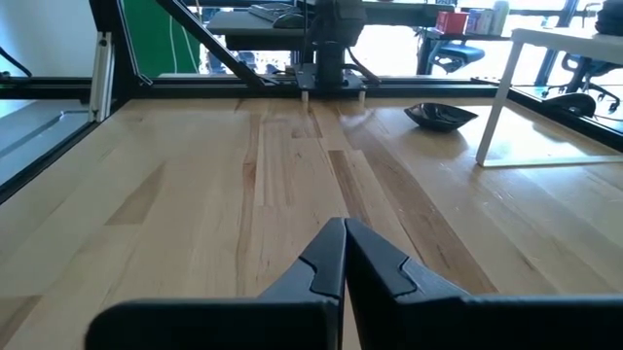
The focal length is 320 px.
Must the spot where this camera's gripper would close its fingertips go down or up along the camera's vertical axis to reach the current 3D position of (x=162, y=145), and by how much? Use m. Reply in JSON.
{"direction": "up", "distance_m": 0.058}

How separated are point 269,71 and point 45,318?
54.4 centimetres

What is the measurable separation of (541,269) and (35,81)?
30.42 inches

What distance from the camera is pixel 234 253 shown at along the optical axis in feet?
0.805

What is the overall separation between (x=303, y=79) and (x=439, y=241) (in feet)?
1.422

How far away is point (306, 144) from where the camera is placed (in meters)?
0.419

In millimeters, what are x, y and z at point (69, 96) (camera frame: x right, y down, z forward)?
(-422, -136, 530)

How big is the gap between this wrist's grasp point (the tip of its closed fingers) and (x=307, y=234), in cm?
16.1

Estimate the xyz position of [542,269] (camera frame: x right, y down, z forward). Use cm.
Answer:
(17.6, 7.3, 24.3)

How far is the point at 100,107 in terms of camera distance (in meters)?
0.466

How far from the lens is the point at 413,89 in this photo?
0.619 metres

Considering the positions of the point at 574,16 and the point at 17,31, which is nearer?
the point at 17,31

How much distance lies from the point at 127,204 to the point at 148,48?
285.9cm

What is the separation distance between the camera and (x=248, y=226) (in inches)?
10.73

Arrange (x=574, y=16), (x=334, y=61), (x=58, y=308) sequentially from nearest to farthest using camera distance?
(x=58, y=308)
(x=334, y=61)
(x=574, y=16)

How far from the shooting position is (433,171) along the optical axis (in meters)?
0.368

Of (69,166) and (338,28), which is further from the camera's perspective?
(338,28)

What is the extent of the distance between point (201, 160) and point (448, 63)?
337.7cm

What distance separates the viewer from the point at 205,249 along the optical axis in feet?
0.811

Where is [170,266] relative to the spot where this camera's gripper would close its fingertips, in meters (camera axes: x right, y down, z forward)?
(-0.119, 0.048, 0.122)

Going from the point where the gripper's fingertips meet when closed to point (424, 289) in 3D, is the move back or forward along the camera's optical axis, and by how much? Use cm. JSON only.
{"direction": "back", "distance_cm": 4.9}

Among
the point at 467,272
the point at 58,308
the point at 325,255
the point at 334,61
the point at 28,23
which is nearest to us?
the point at 325,255

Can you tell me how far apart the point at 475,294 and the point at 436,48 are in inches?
126.67

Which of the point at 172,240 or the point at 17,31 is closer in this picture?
the point at 172,240

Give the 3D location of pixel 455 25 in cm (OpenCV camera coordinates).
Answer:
(94.6, -103.7, 214.7)

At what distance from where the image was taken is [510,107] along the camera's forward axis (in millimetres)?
595

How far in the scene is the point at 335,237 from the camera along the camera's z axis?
8.6 cm
